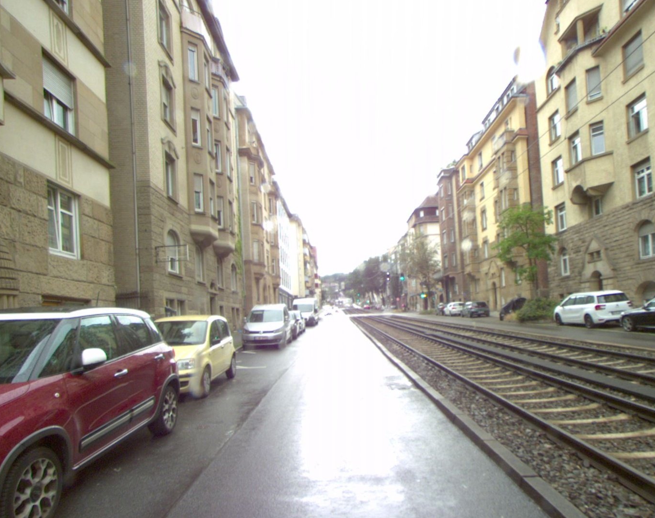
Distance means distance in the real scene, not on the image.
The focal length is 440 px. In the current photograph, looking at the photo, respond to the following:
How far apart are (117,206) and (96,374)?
14660 mm

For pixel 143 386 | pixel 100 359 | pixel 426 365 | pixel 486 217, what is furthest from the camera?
pixel 486 217

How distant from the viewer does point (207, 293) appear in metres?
22.9

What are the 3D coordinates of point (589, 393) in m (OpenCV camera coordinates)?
(4.61, 2.36, 7.33)

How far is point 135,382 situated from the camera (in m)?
4.67

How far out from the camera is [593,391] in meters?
7.34

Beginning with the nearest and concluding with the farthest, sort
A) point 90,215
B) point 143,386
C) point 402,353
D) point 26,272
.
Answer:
point 143,386
point 26,272
point 90,215
point 402,353

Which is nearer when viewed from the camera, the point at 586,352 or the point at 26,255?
the point at 26,255

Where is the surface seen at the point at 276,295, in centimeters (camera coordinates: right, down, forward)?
(-570, 430, 4974)

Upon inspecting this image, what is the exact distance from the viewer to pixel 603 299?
61.9 ft

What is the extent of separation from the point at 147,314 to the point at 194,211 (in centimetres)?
661

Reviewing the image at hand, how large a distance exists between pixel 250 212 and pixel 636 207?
26.5 meters

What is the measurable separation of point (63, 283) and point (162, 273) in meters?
6.22

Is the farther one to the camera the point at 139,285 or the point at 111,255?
the point at 139,285

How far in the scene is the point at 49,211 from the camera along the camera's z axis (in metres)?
11.4

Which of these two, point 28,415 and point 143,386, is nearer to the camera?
point 28,415

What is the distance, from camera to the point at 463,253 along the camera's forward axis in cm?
5652

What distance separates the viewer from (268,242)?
4491 centimetres

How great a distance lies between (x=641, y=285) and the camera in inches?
901

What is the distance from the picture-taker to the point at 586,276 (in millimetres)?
27798

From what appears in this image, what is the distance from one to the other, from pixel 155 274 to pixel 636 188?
2449 cm

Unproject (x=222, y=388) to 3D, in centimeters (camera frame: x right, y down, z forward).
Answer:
(-234, 292, 957)

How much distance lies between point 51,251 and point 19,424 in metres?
10.0
